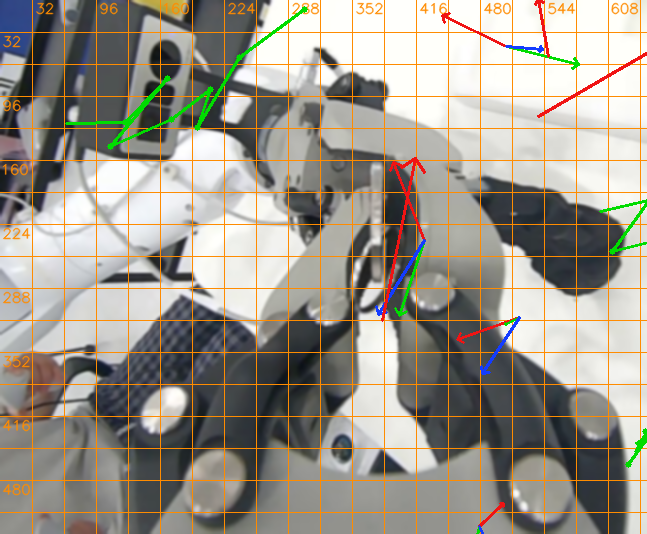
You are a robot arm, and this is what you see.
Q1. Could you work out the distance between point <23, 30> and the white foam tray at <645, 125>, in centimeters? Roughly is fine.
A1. 213 centimeters

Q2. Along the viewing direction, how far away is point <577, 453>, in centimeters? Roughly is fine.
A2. 6 centimeters

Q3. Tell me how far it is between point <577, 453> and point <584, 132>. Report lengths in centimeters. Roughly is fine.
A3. 36 centimeters

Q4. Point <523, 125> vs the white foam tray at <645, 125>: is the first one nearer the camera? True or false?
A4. False

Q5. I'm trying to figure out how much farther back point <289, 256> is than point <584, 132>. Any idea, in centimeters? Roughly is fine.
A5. 26 centimeters

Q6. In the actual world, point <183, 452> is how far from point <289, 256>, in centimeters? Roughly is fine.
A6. 52 centimeters

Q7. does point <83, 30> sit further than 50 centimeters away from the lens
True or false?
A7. True

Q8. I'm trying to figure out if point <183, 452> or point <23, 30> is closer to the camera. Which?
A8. Point <183, 452>

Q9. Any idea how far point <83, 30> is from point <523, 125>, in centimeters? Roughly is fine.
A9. 86 centimeters

